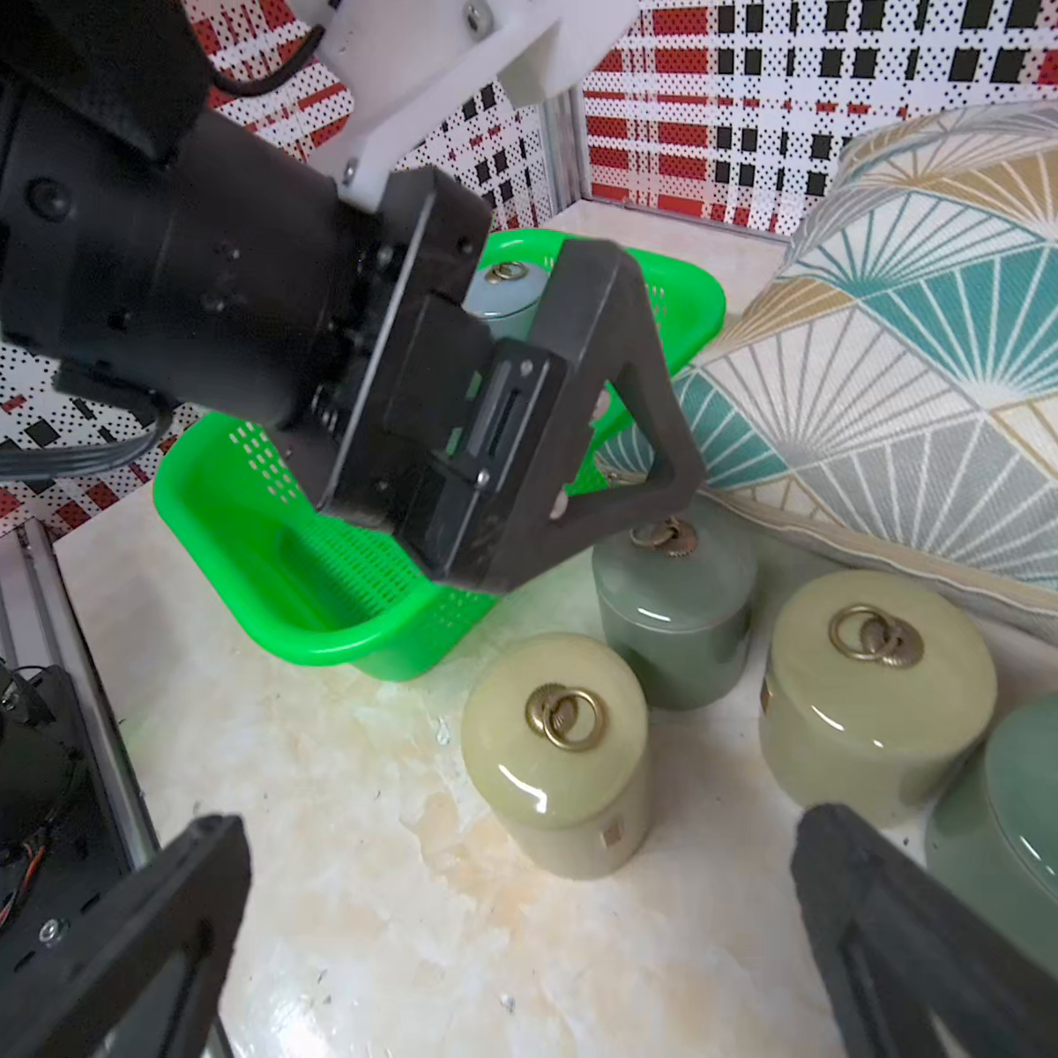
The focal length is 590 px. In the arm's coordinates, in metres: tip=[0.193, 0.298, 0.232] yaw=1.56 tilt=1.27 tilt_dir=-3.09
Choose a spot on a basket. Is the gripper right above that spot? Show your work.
Basket: at (324, 589)
Where the gripper would land: (618, 1053)
Offset right in the image ≈ -0.184 m
Offset up in the image ≈ 0.249 m
Image right, in the arm's axes = (cos(yaw), sin(yaw)) = (cos(1.56), sin(1.56)) = (0.011, 1.000)
Image up, in the arm's axes = (-sin(yaw), cos(yaw)) = (-1.000, 0.011)
Move = offset right * image right + offset up * image up = -0.184 * (0.011, 1.000) + 0.249 * (-1.000, 0.011) = (-0.251, -0.181) m
Goal = tip + move = (0.193, 0.298) + (-0.251, -0.181) = (-0.058, 0.117) m
Length of the move = sqrt((-0.251)^2 + (-0.181)^2) = 0.309 m
Lined up (within 0.02 m)? 0.309 >= 0.02, so no
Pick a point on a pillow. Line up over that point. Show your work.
Pillow: at (1030, 387)
Where the gripper would land: (618, 1053)
Offset right in the image ≈ 0.198 m
Offset up in the image ≈ 0.173 m
Image right, in the arm's axes = (cos(yaw), sin(yaw)) = (cos(1.56), sin(1.56)) = (0.011, 1.000)
Image up, in the arm's axes = (-sin(yaw), cos(yaw)) = (-1.000, 0.011)
Move = offset right * image right + offset up * image up = 0.198 * (0.011, 1.000) + 0.173 * (-1.000, 0.011) = (-0.171, 0.200) m
Goal = tip + move = (0.193, 0.298) + (-0.171, 0.200) = (0.022, 0.498) m
Length of the move = sqrt((-0.171)^2 + 0.200^2) = 0.263 m
Already lined up (within 0.02 m)? 0.263 >= 0.02, so no
